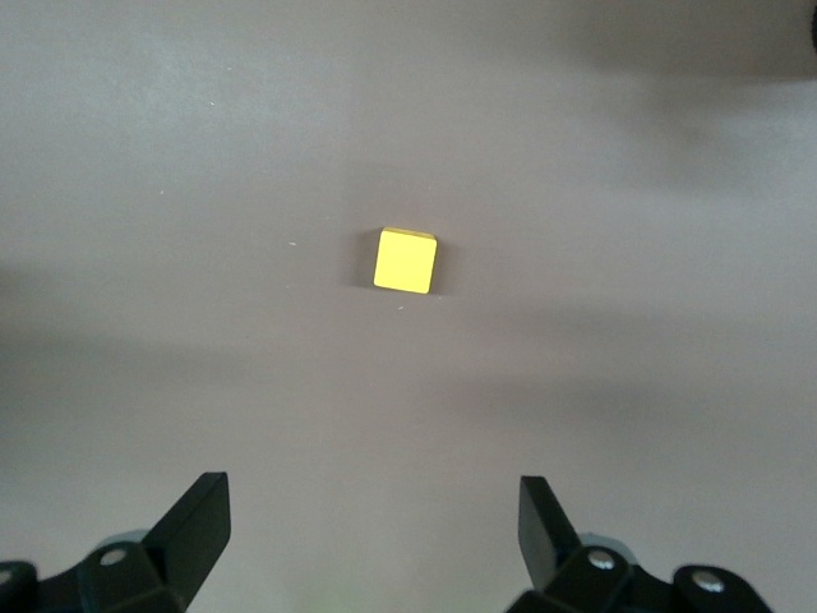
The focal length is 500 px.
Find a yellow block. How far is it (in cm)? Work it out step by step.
Pixel: (406, 252)
Edges: (400, 289), (410, 231)
Span in pixels = √((410 − 400)² + (289 − 231)²) = 59 px
True span ≈ 5.2 cm
Depth = focal length × true span ÷ span in pixels = 500 × 5.2 ÷ 59 = 44.1 cm
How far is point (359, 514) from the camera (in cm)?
55.0
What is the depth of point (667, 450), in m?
0.53
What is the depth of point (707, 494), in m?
0.55
